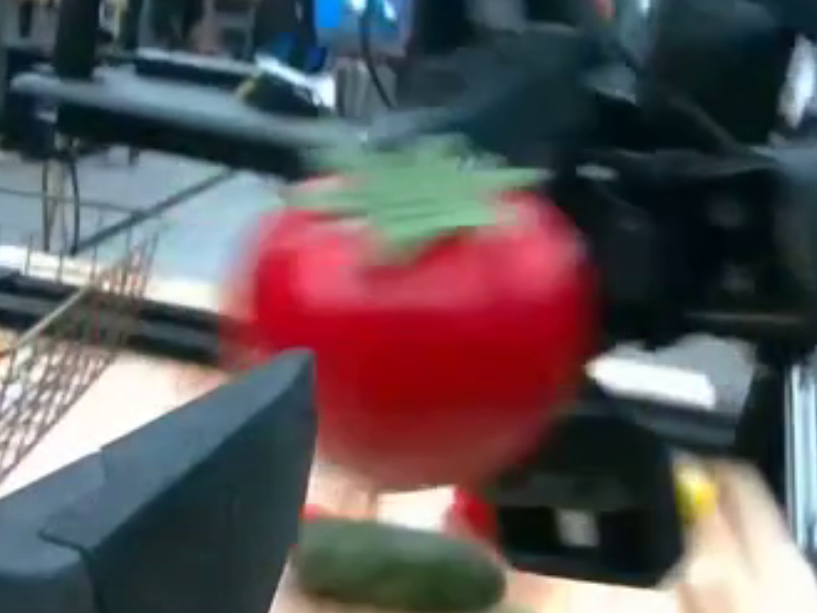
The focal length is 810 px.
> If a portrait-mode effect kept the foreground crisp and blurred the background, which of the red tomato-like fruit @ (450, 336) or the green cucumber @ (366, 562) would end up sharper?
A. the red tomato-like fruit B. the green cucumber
A.
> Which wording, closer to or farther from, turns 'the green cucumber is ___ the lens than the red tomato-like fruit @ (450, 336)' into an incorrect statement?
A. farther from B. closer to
B.
